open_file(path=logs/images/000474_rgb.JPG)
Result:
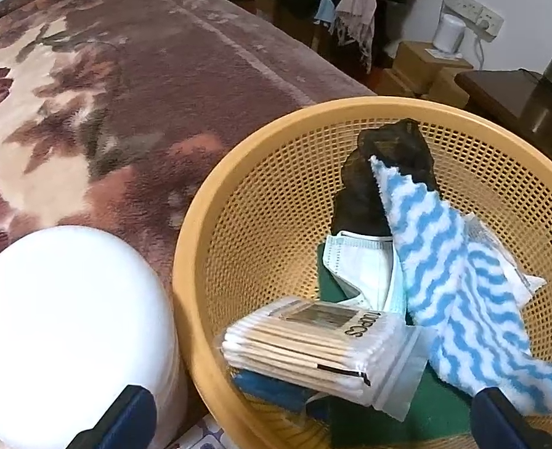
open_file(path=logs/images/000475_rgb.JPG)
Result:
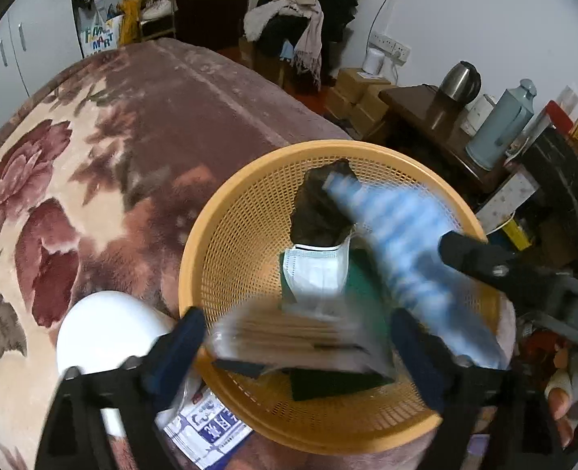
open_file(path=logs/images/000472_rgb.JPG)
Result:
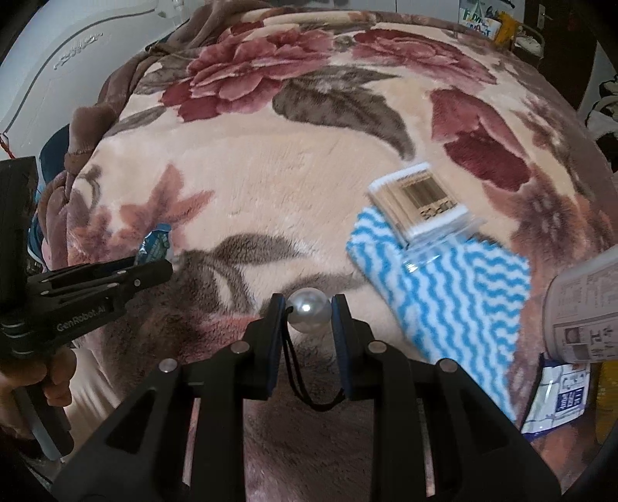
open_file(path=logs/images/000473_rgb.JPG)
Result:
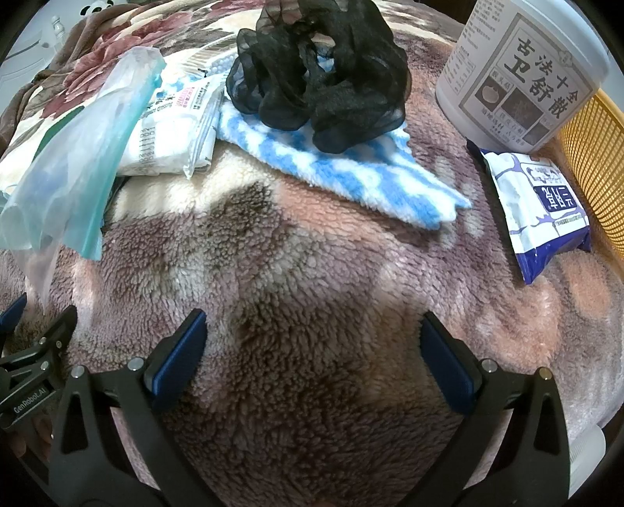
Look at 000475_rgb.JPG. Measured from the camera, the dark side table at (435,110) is 79 cm away.
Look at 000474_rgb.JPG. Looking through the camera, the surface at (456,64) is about 124 cm away.
